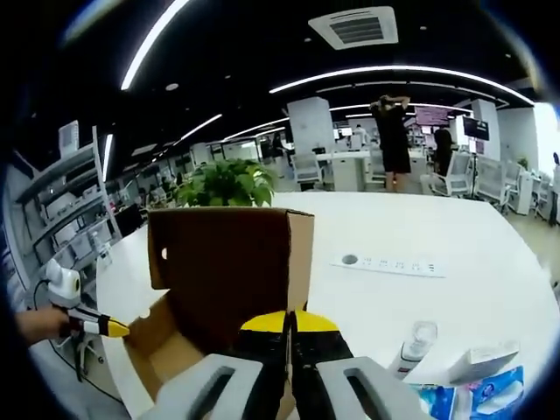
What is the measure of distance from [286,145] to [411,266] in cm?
558.4

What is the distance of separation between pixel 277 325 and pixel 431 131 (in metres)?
3.526

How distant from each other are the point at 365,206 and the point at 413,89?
5.726 metres

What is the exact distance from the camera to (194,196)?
58.0 centimetres

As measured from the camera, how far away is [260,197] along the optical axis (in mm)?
642

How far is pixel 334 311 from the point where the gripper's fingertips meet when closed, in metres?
0.225

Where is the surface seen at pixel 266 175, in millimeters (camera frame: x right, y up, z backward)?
(-80, 182, -665)

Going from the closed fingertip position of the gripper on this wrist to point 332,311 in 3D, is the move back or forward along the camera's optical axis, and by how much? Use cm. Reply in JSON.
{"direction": "forward", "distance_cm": 18.3}

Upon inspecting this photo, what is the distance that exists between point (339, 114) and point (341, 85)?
1.170 metres

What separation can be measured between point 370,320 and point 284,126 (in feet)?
19.216

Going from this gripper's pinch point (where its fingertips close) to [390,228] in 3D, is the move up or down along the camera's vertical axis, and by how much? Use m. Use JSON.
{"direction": "up", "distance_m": 0.042}

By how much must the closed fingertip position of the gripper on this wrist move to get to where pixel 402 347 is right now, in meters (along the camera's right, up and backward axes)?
(0.116, -0.082, -0.016)

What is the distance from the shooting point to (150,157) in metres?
4.472

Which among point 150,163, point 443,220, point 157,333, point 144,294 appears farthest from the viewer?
point 150,163

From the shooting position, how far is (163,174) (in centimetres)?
480.5

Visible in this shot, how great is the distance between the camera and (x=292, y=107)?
4.951m

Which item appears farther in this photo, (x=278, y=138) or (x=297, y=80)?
(x=278, y=138)

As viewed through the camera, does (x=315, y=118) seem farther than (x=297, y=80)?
Yes

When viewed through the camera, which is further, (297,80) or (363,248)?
(297,80)

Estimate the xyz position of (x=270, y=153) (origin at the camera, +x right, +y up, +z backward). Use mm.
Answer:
(-515, 2132, -5248)

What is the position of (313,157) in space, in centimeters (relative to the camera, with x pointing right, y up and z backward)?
(45.3, 118.2, -310.8)

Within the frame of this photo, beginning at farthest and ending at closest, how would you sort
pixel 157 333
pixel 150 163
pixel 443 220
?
pixel 150 163 → pixel 443 220 → pixel 157 333

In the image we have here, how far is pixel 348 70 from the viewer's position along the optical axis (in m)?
2.633

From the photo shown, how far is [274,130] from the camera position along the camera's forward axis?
16.751 feet

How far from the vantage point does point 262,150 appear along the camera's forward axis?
5.180m

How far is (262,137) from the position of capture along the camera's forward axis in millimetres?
5085

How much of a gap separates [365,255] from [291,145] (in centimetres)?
555.0
